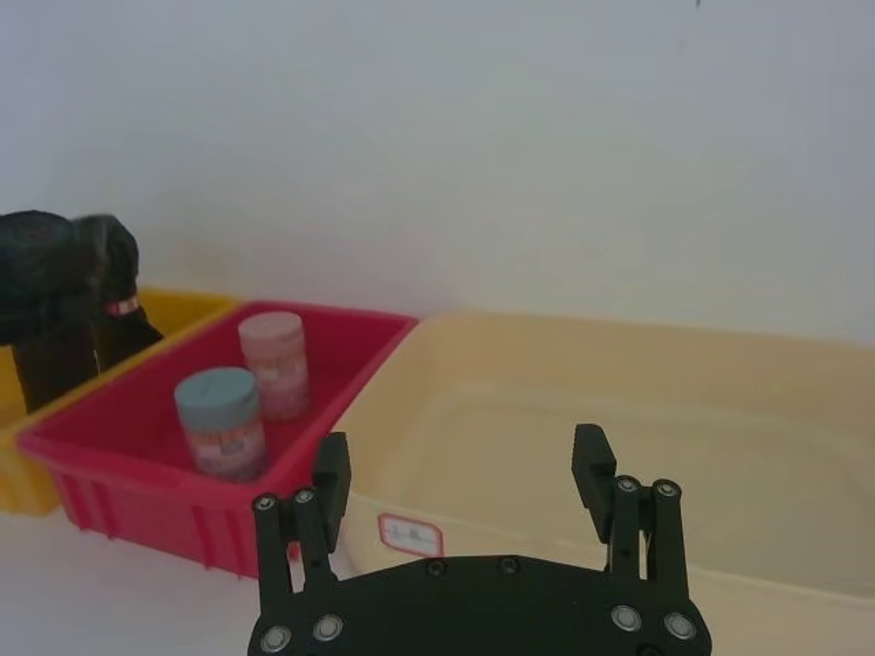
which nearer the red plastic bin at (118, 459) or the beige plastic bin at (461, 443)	the red plastic bin
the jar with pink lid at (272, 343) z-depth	42 cm
